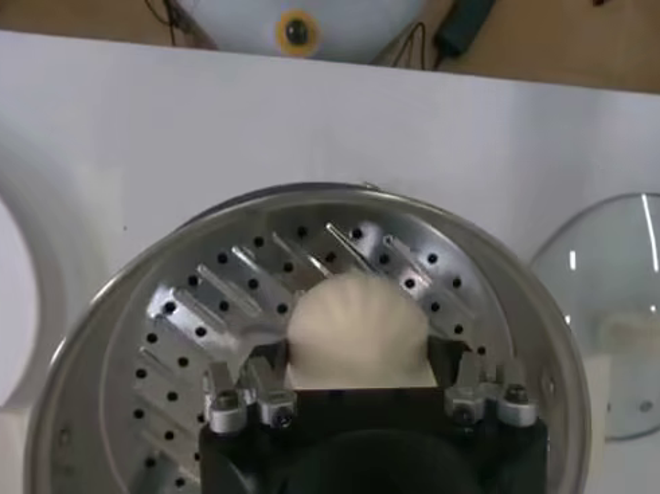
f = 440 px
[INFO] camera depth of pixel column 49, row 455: 22.1 centimetres
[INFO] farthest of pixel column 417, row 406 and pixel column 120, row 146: Pixel column 120, row 146
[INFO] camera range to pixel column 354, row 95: 41.3 centimetres
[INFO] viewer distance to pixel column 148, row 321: 27.7 centimetres
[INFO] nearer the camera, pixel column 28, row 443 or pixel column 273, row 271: Pixel column 28, row 443
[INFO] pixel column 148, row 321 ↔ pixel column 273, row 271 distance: 8.3 centimetres
